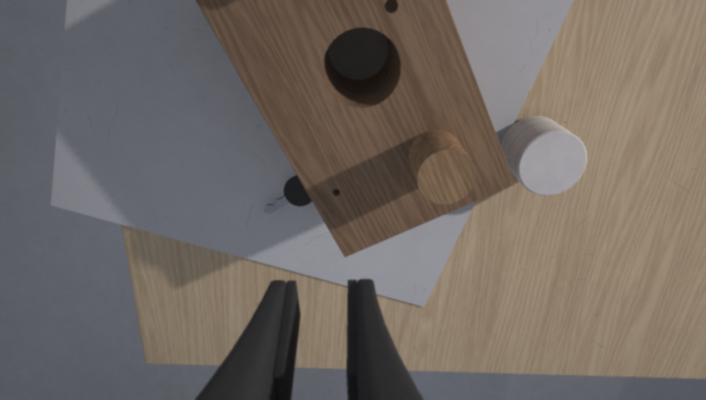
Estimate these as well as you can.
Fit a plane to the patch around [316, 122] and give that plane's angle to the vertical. about 90 degrees
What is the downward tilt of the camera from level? about 65 degrees
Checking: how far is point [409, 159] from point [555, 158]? about 110 millimeters
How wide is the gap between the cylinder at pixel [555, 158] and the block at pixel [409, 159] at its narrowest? about 16 millimeters
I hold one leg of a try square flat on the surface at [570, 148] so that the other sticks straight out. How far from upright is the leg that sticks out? about 0 degrees
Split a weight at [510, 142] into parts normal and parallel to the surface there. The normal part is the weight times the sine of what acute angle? about 0 degrees
